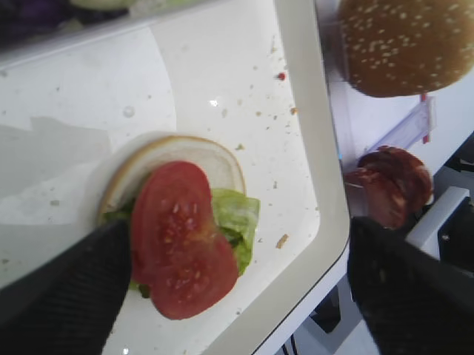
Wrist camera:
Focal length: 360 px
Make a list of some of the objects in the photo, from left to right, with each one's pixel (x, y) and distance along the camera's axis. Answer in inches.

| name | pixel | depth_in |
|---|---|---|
| red tomato slice | [188, 265] | 7.3 |
| white tray | [221, 72] | 8.6 |
| bottom burger bun | [221, 169] | 8.3 |
| green lettuce leaf | [236, 214] | 8.3 |
| dark red meat piece | [386, 204] | 10.9 |
| brown burger bun | [394, 47] | 8.6 |
| dark red meat piece | [409, 173] | 11.3 |

